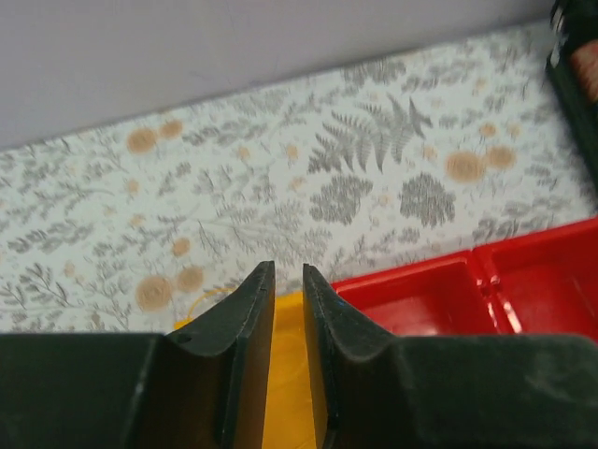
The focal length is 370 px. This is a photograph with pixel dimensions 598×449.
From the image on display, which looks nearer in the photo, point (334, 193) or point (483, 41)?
point (334, 193)

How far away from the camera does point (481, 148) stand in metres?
0.40

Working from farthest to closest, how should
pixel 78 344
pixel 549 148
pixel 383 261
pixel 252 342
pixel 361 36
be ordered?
pixel 361 36 → pixel 549 148 → pixel 383 261 → pixel 252 342 → pixel 78 344

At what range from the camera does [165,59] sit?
411 mm

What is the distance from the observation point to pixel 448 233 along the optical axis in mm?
370

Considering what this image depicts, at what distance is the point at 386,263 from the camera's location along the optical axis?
1.200 ft

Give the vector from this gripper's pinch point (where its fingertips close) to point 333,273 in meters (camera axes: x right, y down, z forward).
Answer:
(0.043, 0.028, 0.218)

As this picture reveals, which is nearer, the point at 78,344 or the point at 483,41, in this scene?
the point at 78,344

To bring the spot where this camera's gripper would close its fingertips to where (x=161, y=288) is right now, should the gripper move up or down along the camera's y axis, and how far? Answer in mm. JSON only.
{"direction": "down", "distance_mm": 46}

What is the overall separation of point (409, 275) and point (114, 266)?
1.012 ft

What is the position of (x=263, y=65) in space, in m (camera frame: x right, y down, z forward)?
(-0.034, -0.200, 0.448)

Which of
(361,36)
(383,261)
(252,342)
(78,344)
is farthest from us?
(361,36)

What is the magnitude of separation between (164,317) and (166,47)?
0.29 meters

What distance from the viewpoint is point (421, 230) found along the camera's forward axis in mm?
375

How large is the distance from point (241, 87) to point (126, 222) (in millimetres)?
221

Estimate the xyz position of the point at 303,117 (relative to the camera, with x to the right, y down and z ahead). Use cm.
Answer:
(1.4, -13.5, 44.9)

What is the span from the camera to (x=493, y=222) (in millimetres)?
369

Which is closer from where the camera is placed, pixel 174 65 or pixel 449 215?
pixel 449 215

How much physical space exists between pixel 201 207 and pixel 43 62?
22.3 cm

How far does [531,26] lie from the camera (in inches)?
18.28

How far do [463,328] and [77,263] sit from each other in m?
0.40

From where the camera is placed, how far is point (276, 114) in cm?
45.5

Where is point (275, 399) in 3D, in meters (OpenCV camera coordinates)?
(-0.015, 0.154, 0.327)

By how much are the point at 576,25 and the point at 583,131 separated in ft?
0.42

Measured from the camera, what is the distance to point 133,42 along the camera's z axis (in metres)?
0.39

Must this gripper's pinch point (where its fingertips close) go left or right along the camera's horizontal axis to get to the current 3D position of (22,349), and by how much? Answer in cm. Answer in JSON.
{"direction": "left", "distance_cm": 2.3}

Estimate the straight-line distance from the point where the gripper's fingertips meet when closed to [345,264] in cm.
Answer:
22.8
